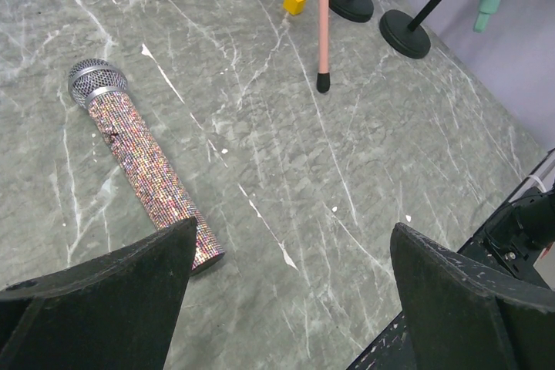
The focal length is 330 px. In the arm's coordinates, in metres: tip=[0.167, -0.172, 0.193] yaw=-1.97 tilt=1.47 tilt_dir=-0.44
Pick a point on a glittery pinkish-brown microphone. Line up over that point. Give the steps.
Glittery pinkish-brown microphone: at (143, 166)
Going straight down, the gripper lands at: (219, 311)
Error right in the picture: about -0.089 m
Error up in the picture: about 0.107 m
Picture right, in the arm's axes = (cos(yaw), sin(yaw)) = (cos(-1.97), sin(-1.97)) = (-0.389, -0.921)
Picture up, in the arm's axes = (-sin(yaw), cos(yaw)) = (0.921, -0.389)
Move = error right * picture right + error up * picture up = -0.089 * (-0.389, -0.921) + 0.107 * (0.921, -0.389) = (0.133, 0.040) m
New position = tip + move = (0.167, -0.172) + (0.133, 0.040) = (0.300, -0.132) m
Distance to move = sqrt(0.133^2 + 0.040^2) = 0.139 m
Lined up to begin with (within 0.02 m)? 0.139 >= 0.02, so no
